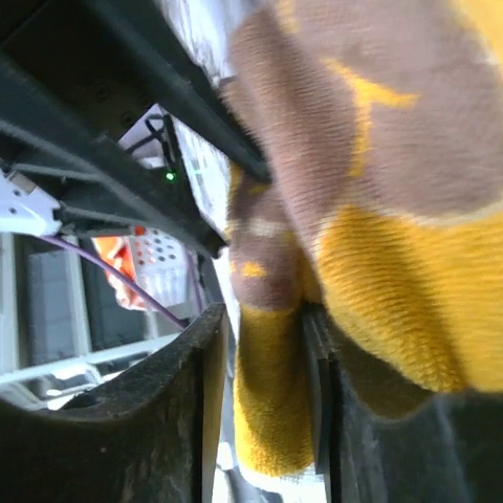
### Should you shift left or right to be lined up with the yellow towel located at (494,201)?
right

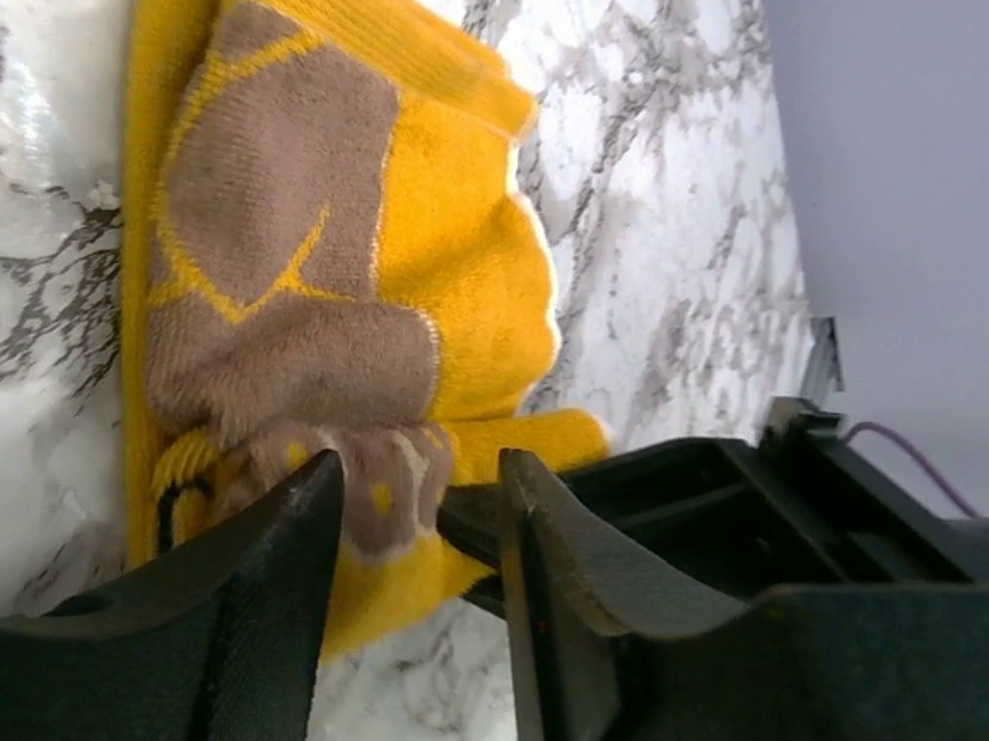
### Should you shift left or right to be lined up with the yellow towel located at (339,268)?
left

